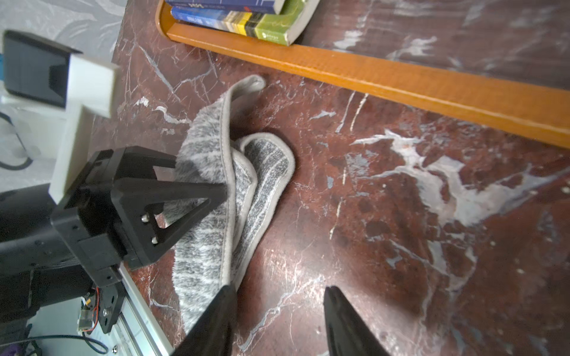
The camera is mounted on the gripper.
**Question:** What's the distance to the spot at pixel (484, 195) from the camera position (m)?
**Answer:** roughly 0.110 meters

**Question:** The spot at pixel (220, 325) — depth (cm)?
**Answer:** roughly 7.2 centimeters

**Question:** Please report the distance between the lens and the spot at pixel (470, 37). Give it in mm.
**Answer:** roughly 121 millimeters

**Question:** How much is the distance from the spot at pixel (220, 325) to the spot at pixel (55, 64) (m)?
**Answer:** roughly 0.155 meters

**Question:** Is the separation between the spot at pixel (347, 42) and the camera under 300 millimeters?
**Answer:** yes

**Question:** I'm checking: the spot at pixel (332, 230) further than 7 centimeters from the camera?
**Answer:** yes

